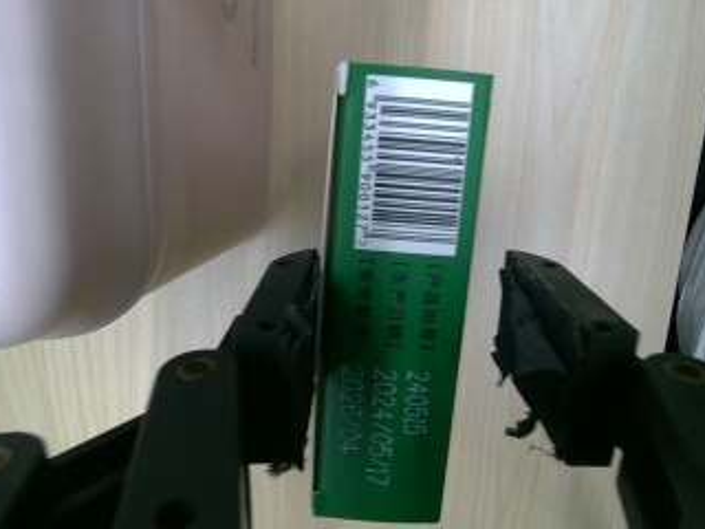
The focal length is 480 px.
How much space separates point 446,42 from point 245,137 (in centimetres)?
10.1

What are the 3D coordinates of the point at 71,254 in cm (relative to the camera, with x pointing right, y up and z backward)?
(-5.2, 0.2, -8.9)

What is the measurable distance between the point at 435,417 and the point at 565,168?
0.545ft

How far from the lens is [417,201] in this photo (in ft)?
0.297

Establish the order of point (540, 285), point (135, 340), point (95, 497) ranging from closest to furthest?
1. point (95, 497)
2. point (540, 285)
3. point (135, 340)

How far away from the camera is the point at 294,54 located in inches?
8.59

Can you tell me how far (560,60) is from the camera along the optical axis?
0.208 meters

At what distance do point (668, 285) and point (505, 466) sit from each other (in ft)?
0.399

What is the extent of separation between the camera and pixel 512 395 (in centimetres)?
23.9

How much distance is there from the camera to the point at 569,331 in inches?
3.00

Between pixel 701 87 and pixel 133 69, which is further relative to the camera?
pixel 701 87

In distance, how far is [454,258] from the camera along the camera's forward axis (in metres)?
0.090

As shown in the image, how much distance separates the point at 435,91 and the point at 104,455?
0.244 ft

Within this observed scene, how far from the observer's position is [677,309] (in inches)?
10.76

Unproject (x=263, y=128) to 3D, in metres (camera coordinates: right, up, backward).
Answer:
(-0.038, 0.059, -0.208)

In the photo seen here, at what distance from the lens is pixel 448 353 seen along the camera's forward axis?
91mm

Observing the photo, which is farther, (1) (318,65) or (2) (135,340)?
(2) (135,340)

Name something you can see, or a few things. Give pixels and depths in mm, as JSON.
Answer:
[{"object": "green carton", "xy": [404, 331], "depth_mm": 96}]
